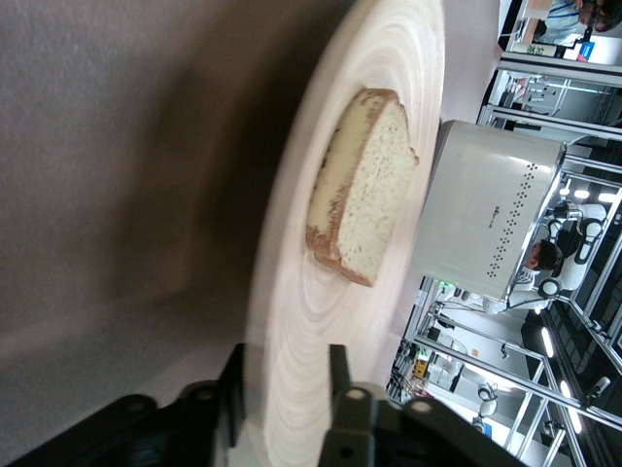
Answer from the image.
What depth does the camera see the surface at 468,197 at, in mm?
556 mm or so.
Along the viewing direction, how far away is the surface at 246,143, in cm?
Looks like 16.1 cm.
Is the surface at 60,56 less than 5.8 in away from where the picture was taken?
Yes
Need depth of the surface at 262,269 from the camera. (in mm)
Somewhere near 121 mm.
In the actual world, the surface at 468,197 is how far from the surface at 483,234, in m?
0.060 m
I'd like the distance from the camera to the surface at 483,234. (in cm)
55.8 cm, roughly.
